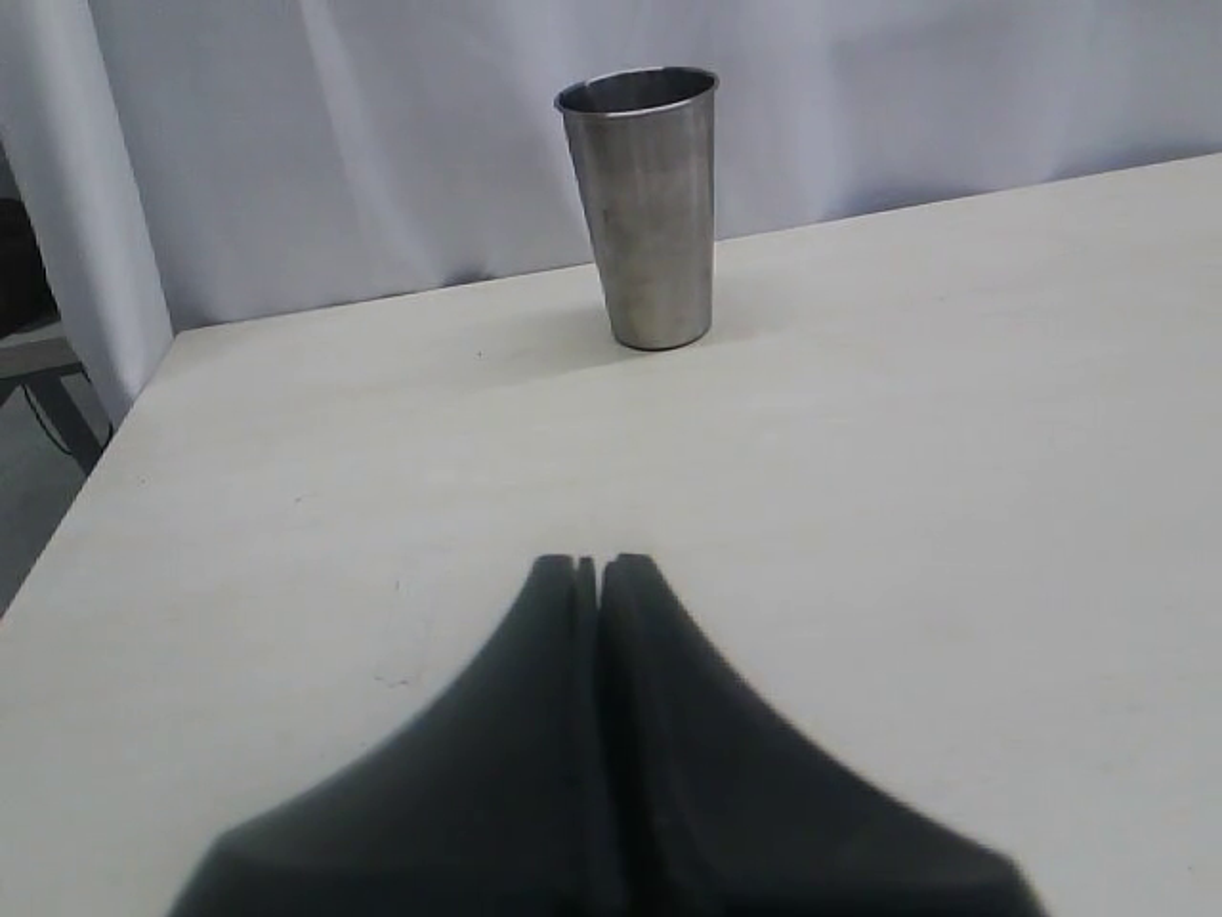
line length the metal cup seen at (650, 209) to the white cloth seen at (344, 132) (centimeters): 23.7
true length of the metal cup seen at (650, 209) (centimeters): 16.3
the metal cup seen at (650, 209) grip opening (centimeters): 7.3
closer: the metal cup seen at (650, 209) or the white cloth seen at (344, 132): metal cup
